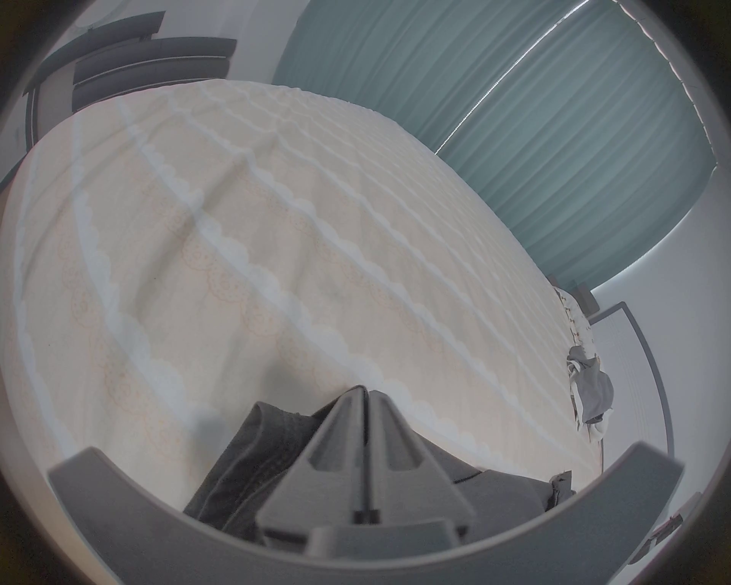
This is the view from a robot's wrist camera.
Input: the point at (248, 278) vs the point at (450, 353), which is further away
Reply in plain English.
Output: That would be the point at (450, 353).
Input: What's the distance from my viewpoint to the point at (507, 192), in m? Round it. Reply in plain English.
Output: 1.09 m, roughly.
Input: Please tell me the depth of the point at (495, 188) as seen from the camera. Give it in m. Round it. Reply in plain English.
Output: Somewhere near 1.12 m.
Input: Depth reading at the point at (338, 361), in m? Round it. Reply in plain English.
Output: It's about 0.11 m away.
Input: Tell me the distance from the viewpoint to the point at (423, 255). Give it in m. Round it. Reply in plain English.
Output: I'd say 0.23 m.
Input: How far does the point at (495, 188) sit from the point at (338, 361), in m? Round it. Reply in plain English.
Output: About 1.56 m, straight-line.
Input: Say how far the point at (507, 192) is from the point at (423, 255). Give it in m. Round it. Reply in plain English.
Output: I get 1.42 m.
